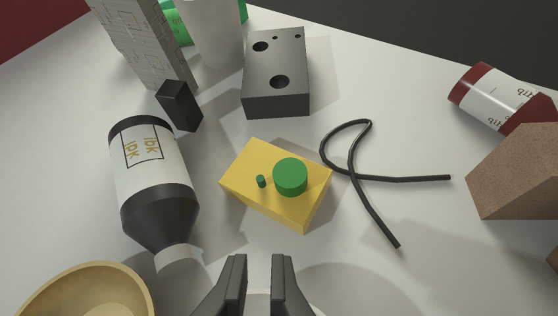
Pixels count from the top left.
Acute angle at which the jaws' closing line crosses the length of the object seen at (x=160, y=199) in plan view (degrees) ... 63°
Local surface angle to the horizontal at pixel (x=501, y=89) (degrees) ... 27°
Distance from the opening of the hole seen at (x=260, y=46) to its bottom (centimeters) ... 1.0 cm
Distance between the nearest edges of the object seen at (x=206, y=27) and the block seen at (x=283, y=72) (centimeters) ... 0.9 cm
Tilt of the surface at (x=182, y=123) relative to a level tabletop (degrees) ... 90°
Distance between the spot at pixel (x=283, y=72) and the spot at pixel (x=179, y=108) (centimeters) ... 13.0 cm
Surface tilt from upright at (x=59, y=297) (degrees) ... 38°
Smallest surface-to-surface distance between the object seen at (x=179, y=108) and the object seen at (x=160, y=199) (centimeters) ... 1.7 cm
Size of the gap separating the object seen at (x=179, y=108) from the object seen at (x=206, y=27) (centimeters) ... 8.5 cm
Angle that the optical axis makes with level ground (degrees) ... 57°
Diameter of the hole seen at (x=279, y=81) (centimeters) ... 2.4 cm
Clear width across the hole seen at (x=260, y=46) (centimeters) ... 2.2 cm
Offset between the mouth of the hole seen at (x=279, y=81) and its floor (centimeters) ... 0.9 cm
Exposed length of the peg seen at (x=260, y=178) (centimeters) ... 1.3 cm
